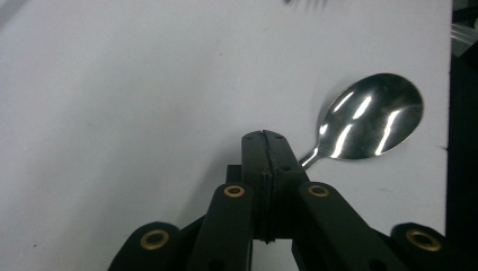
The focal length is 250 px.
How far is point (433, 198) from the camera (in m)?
0.118
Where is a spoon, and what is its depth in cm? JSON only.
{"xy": [372, 119], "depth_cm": 11.9}
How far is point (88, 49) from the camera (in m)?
0.125
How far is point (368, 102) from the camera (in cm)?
12.0
